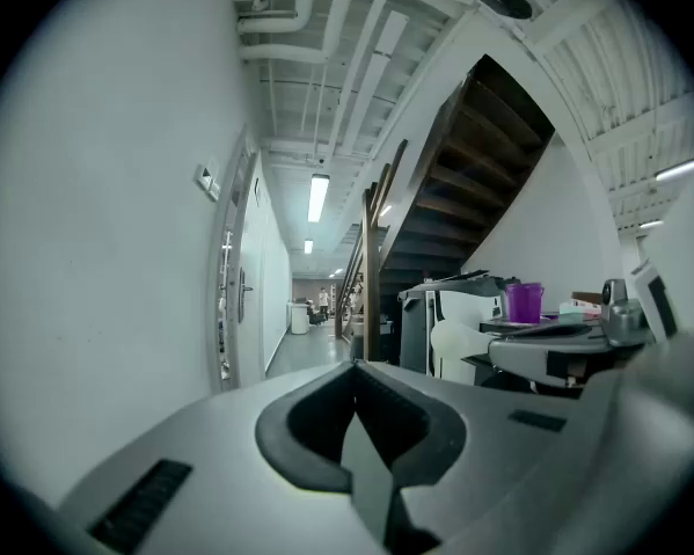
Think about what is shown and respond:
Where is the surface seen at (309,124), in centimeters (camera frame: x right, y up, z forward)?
(-33.4, 135.4, 124.3)

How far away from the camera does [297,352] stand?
2.762 m

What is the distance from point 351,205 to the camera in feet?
8.623

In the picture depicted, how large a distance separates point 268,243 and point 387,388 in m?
2.353

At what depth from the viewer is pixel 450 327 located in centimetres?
17.3

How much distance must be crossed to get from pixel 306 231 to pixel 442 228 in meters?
2.627

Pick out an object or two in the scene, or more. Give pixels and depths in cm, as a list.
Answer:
- wooden staircase (464, 179): 130.7 cm
- door (236, 294): 93.6 cm
- long corridor (307, 352): 278.6 cm

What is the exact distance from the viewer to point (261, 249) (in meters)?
1.687

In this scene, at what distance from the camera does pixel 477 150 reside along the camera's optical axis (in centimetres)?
111.9

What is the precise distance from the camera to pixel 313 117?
117.0cm

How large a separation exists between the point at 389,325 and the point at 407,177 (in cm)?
179.6

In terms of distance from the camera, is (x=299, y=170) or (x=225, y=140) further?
(x=299, y=170)

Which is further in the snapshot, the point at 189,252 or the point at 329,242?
the point at 329,242

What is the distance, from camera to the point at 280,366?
84.46 inches

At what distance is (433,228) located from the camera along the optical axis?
1706 mm

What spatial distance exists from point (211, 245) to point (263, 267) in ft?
3.387

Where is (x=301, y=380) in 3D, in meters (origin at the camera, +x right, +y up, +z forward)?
(-0.024, -0.054, 0.082)

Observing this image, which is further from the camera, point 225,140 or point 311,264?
point 311,264
